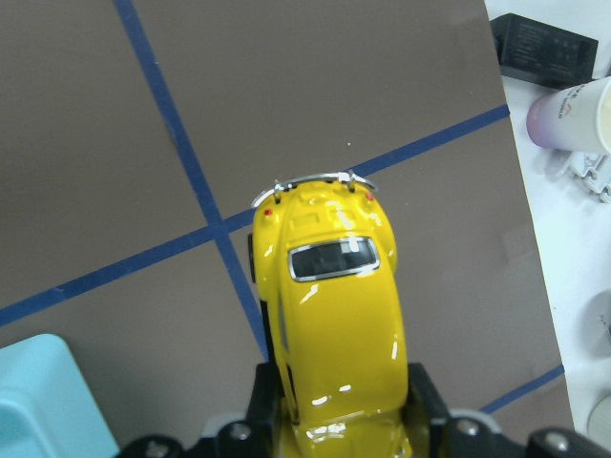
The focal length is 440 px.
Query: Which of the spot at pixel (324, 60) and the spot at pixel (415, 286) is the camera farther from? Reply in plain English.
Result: The spot at pixel (415, 286), I'd say.
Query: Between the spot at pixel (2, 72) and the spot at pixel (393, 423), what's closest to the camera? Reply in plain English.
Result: That's the spot at pixel (393, 423).
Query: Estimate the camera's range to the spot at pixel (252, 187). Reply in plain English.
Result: I'd say 11.5 inches.
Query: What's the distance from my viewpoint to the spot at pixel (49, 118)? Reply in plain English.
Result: About 10.0 inches from the camera.
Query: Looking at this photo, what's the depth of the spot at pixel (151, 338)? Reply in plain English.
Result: Estimated at 11.4 inches.
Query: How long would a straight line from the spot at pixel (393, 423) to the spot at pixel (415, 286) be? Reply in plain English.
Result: Around 9.2 inches, point to point.
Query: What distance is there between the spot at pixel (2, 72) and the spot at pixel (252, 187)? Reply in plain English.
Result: It's about 6.0 inches.
